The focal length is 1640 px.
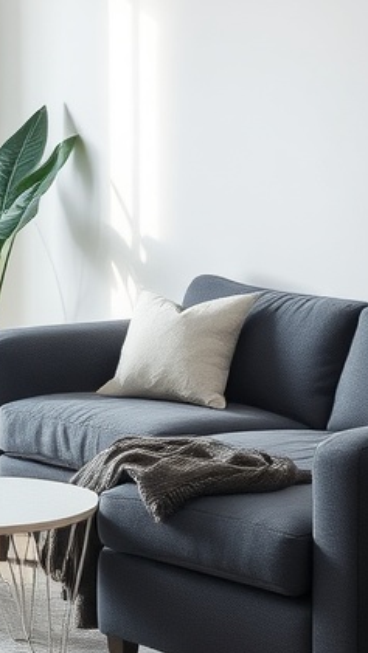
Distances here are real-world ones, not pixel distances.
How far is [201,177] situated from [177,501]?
226cm

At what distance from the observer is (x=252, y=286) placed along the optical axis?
553cm

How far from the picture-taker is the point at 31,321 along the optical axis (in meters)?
6.71

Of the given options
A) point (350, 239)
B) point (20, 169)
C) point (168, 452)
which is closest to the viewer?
point (168, 452)

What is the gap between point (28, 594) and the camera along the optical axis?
4784mm

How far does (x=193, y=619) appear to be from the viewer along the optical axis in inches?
148

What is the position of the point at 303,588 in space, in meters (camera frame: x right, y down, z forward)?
(0.25, 0.56, 3.50)

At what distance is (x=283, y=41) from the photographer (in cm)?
539

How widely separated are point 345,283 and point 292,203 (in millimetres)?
357

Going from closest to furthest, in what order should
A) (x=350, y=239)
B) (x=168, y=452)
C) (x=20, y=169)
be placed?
1. (x=168, y=452)
2. (x=350, y=239)
3. (x=20, y=169)

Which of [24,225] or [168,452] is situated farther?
[24,225]

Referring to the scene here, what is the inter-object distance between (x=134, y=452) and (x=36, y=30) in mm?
2993

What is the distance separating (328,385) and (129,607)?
1191mm

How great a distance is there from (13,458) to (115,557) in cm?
120

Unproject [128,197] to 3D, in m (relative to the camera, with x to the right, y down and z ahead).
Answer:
(-0.21, -0.48, 6.12)

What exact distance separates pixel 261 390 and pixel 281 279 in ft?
1.86

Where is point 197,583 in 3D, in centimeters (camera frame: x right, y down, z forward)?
(3, 58, 374)

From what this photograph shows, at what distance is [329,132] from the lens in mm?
5239

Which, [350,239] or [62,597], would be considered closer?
[62,597]

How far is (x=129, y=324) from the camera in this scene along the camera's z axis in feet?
17.5

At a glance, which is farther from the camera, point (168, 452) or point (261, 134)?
point (261, 134)

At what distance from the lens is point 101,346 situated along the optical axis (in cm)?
537

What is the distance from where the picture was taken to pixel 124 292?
618 centimetres
